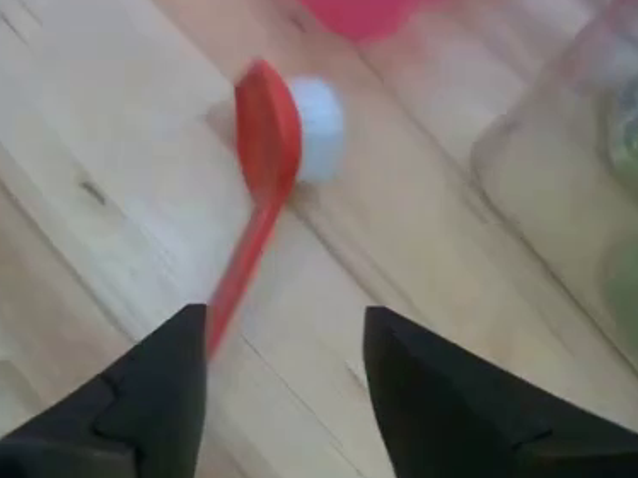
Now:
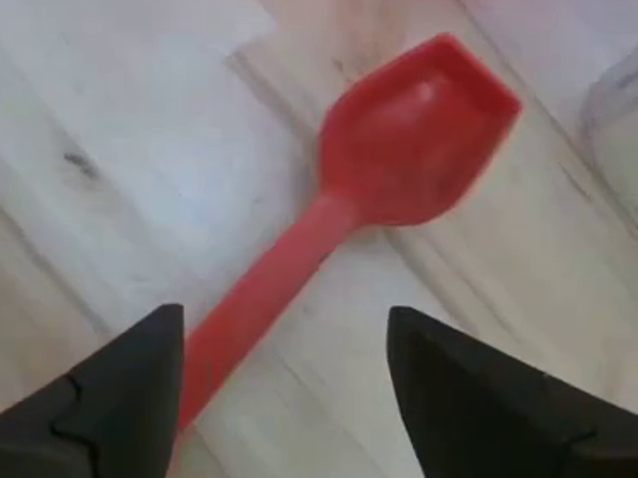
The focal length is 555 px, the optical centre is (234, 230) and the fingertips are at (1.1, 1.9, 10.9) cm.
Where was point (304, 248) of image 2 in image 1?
[256, 247]
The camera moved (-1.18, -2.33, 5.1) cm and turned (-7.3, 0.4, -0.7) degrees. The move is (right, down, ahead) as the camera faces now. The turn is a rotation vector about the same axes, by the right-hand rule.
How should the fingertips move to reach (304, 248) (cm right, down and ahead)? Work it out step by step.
Match in image 1: (256, 247)
Lens distortion: small
Without the rotation = (256, 247) rotated by (7.3, -0.4, 0.7) degrees = (252, 176)
Disparity in y = 176 - 248 = -72 px
Pixels from centre = 176 - 230 = -54 px
Depth = (focal length × move down - pixels from centre × move ahead) / disparity = (555 × (-2.33) - (-54) × 5.1) / (-72) = (-1293.15 - (-275.4)) / (-72) = -1017.75 / (-72) = 14.1 cm
Right of the camera = (x - centre x) × depth / focal length = (304 - 234) × 14.1 / 555 = 1.8 cm
Down from the camera = (y - centre y) × depth / focal length = (248 - 230) × 14.1 / 555 = 0.5 cm
Offset = (right, down, depth) - fingertips = (1.8, 0.5, 14.1) - (1.1, 1.9, 10.9) = (0.7, -1.4, 3.2) cm
Is that point where the fingertips would close? no
